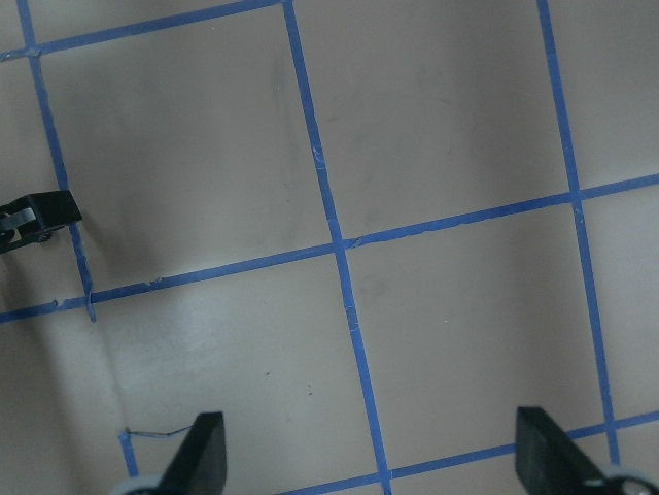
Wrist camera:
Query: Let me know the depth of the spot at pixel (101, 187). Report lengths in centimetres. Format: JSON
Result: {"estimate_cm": 46.1}
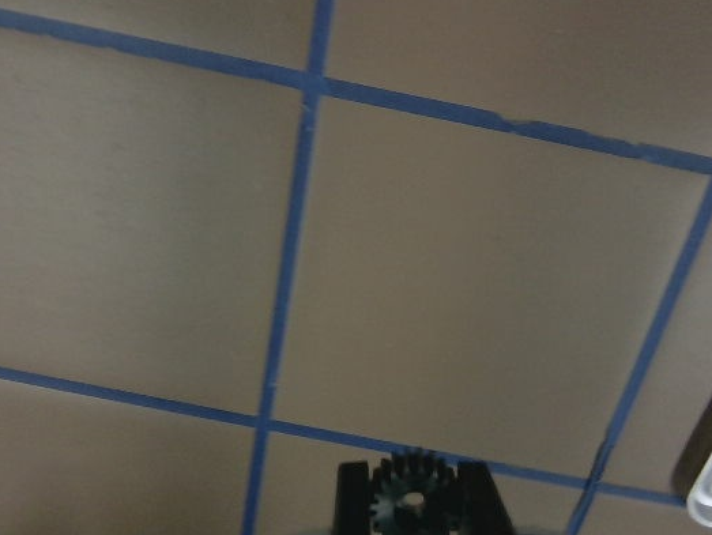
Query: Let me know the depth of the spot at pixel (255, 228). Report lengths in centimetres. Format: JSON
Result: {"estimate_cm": 40.8}
